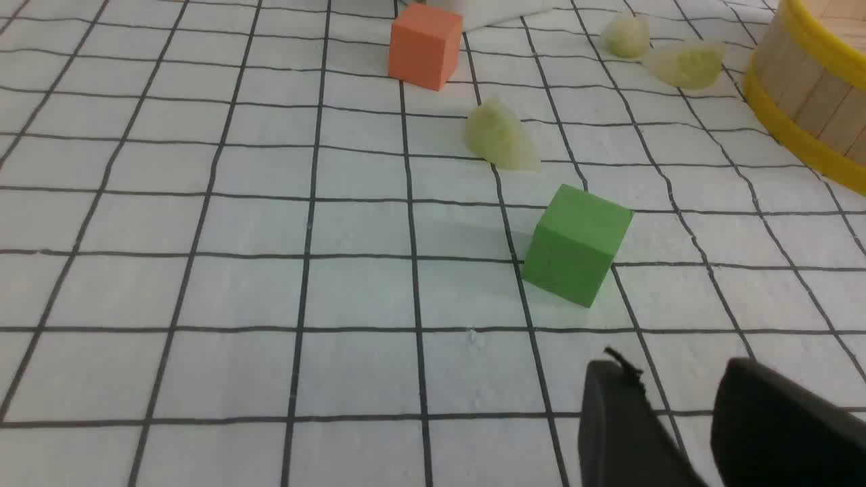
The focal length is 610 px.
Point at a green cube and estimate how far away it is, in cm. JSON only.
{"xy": [575, 245], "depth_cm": 25.4}
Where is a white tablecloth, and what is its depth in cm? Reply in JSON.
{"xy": [202, 284], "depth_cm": 25.4}
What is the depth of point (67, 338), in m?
0.228
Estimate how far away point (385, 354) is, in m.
0.241
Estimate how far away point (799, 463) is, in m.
0.090
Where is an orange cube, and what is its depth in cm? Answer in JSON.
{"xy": [425, 46], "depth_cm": 36.6}
